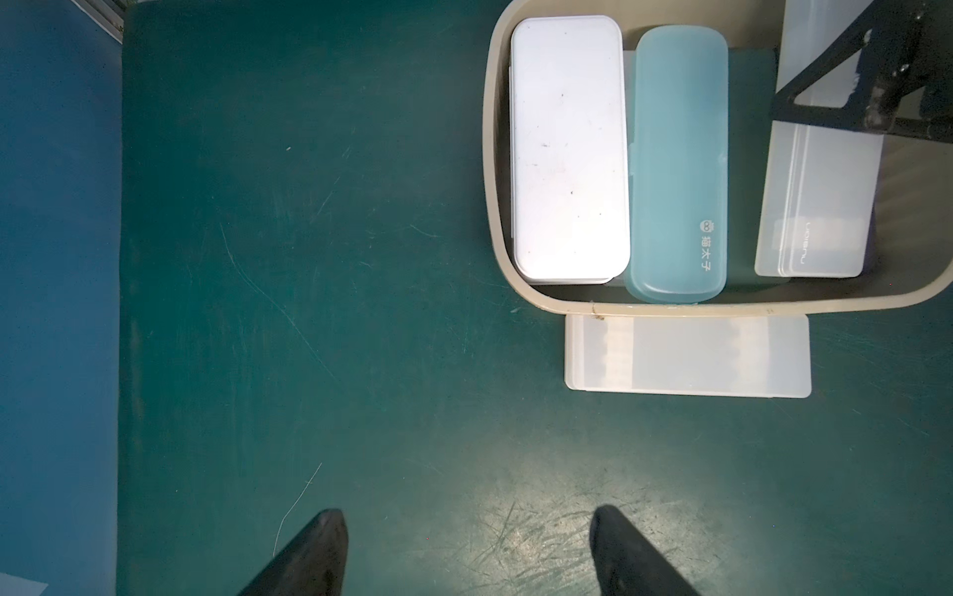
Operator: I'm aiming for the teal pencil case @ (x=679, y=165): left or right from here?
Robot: right
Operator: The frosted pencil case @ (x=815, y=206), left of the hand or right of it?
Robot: right
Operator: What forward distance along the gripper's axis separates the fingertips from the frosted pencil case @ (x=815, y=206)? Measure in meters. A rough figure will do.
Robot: 0.20 m
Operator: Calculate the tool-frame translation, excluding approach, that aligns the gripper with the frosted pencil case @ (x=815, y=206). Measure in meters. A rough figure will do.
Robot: right 0.26 m, up 0.04 m
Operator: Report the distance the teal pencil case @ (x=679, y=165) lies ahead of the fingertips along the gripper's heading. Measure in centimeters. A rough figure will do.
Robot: 22 cm
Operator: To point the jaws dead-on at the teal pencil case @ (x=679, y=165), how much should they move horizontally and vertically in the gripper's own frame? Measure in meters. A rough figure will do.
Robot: right 0.17 m, up 0.06 m
